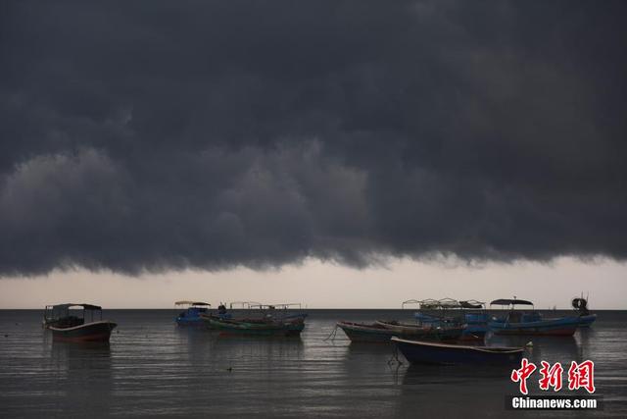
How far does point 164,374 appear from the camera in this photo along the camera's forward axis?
147 feet

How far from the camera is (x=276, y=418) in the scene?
28156mm

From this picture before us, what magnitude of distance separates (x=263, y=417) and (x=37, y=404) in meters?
11.3

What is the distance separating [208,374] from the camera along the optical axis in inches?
1756

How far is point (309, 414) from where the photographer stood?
95.1 ft

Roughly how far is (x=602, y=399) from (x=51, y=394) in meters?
27.5

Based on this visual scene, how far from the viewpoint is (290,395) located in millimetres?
34344

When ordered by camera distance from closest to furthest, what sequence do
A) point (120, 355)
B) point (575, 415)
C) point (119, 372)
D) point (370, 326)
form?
point (575, 415), point (119, 372), point (120, 355), point (370, 326)

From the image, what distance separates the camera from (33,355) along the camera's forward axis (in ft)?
206

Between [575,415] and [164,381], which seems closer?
[575,415]

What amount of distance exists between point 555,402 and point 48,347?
187 feet

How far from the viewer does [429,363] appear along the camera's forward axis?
48062mm

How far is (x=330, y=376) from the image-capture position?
4372cm

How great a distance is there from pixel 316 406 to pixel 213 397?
5.74 metres

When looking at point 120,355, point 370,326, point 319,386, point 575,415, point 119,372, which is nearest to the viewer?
point 575,415

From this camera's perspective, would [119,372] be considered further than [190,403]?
Yes

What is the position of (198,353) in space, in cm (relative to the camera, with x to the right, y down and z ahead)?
(-1080, 1352, 6425)

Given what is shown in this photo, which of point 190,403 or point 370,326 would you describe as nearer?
point 190,403

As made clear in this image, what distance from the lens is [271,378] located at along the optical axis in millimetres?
42219

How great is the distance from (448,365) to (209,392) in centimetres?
1904

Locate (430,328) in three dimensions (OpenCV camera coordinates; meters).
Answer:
(11.77, 11.92, 68.81)

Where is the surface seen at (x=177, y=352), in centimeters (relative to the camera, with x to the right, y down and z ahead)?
(-1314, 1386, 6631)

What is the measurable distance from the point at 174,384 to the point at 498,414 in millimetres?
18590
